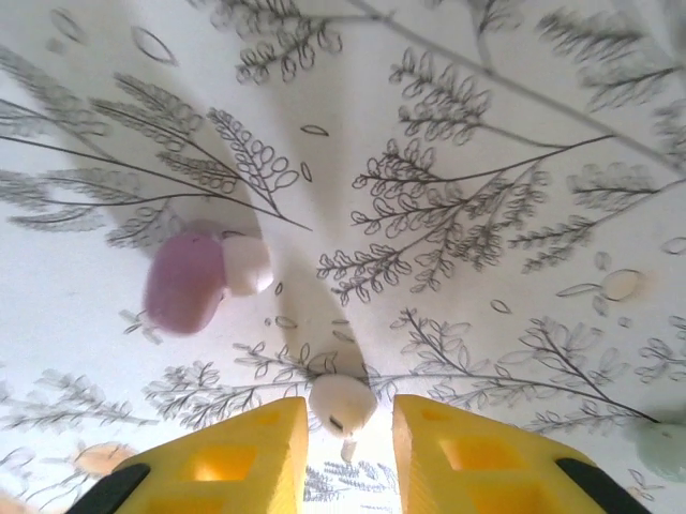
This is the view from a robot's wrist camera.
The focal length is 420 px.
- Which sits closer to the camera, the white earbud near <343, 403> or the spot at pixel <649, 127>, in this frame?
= spot at pixel <649, 127>
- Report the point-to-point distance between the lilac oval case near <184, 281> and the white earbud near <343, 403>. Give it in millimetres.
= 51
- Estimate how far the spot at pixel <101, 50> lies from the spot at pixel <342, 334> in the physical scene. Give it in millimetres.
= 73
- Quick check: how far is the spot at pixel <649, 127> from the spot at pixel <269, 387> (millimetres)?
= 101
